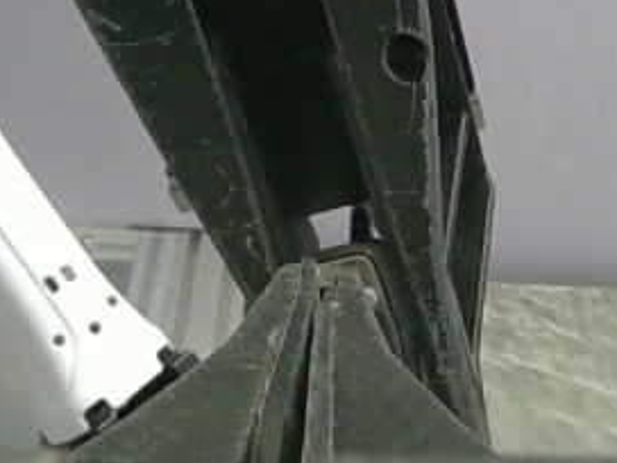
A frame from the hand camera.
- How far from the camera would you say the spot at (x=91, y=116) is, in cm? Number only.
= 74.5
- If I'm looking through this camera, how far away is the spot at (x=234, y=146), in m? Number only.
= 0.186
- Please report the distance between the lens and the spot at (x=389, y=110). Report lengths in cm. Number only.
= 18.0
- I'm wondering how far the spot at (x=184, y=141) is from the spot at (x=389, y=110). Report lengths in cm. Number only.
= 3.9
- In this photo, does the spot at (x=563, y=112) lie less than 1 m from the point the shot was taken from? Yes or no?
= yes
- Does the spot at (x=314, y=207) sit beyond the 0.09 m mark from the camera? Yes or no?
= yes
